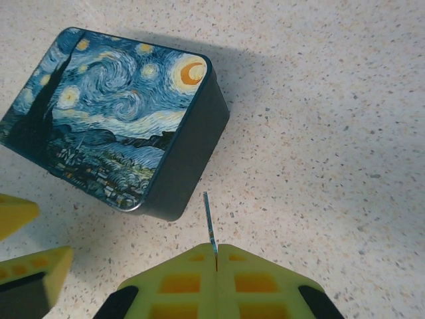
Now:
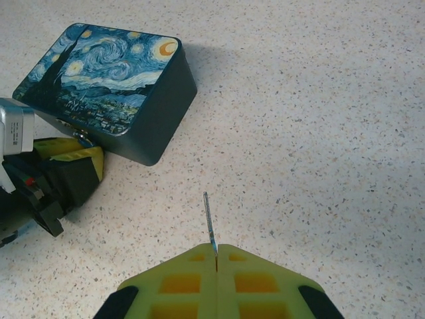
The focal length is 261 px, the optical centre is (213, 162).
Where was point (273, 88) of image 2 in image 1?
[342, 121]
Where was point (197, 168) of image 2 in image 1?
[230, 227]
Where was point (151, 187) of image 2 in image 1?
[170, 243]
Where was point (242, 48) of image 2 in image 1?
[299, 53]
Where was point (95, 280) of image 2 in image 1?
out of view
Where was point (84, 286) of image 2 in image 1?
out of view
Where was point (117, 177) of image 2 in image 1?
[130, 221]
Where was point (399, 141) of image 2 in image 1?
out of view
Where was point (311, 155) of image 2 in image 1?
[391, 234]
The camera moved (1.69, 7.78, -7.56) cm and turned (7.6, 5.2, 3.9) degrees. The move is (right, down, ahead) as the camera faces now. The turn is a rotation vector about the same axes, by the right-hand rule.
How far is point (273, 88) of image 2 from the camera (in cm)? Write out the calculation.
Match in image 1: (342, 121)
Lens distortion: small
Corrected for the turn = (342, 121) rotated by (-7.6, -5.2, -3.9) degrees = (310, 149)
Disparity in y = 149 - 88 = 61 px
Pixels from centre = 149 - 162 = -13 px
Depth = (focal length * move down - pixels from centre * move ahead) / disparity = (261 * 7.78 - (-13) * (-7.56)) / 61 = (2030.58 - 98.28) / 61 = 1932.3 / 61 = 31.7 cm
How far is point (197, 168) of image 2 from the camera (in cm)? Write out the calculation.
Match in image 1: (230, 227)
Lens distortion: small
Corrected for the turn = (230, 227) rotated by (-7.6, -5.2, -3.9) degrees = (212, 264)
Disparity in y = 264 - 168 = 96 px
Pixels from centre = 264 - 162 = 102 px
Depth = (focal length * move down - pixels from centre * move ahead) / disparity = (261 * 7.78 - 102 * (-7.56)) / 96 = (2030.58 - (-771.12)) / 96 = 2801.7 / 96 = 29.2 cm
